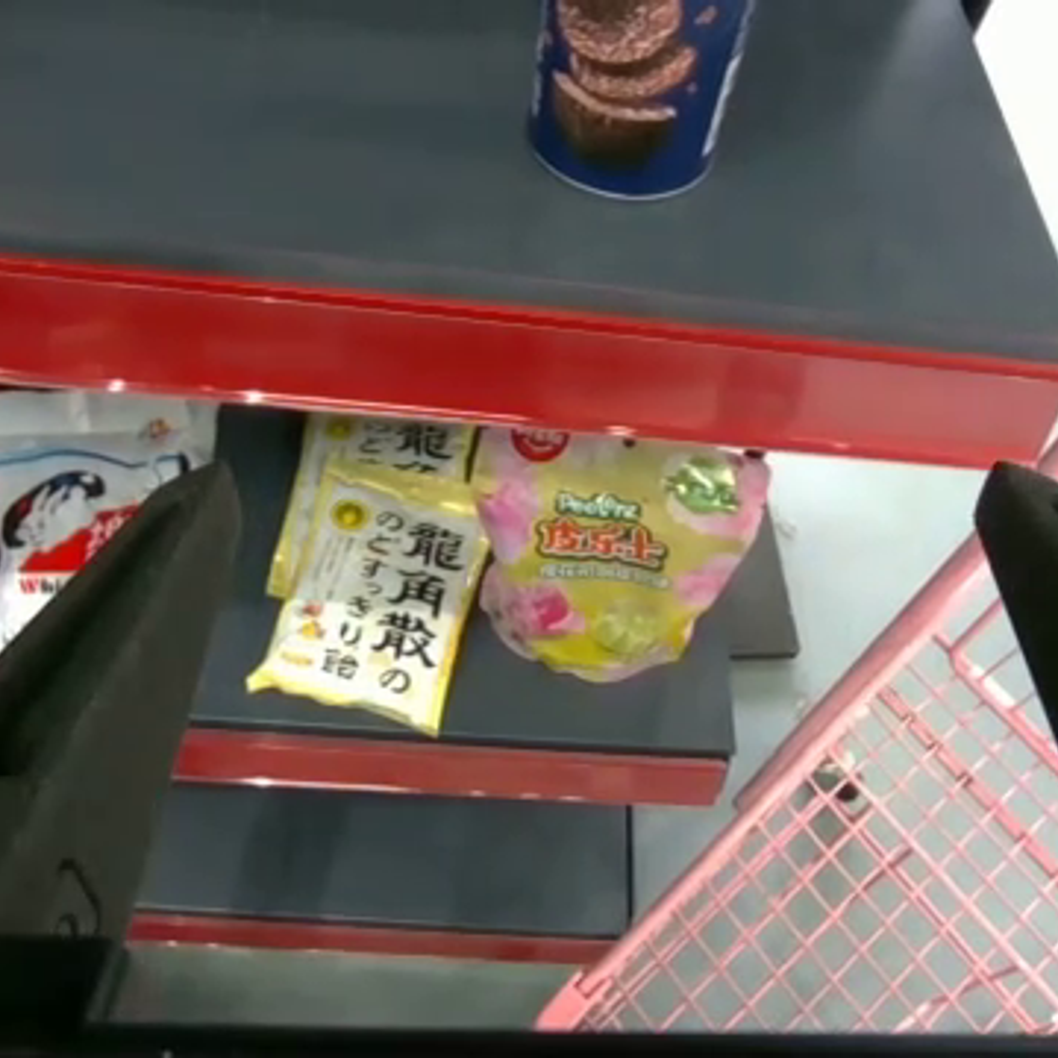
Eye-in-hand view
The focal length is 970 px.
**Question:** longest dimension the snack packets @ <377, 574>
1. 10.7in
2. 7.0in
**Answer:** 2

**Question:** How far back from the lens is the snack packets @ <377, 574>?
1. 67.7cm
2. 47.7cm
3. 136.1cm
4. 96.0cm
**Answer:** 1

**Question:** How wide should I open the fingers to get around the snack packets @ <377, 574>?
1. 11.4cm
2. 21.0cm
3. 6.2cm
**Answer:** 1

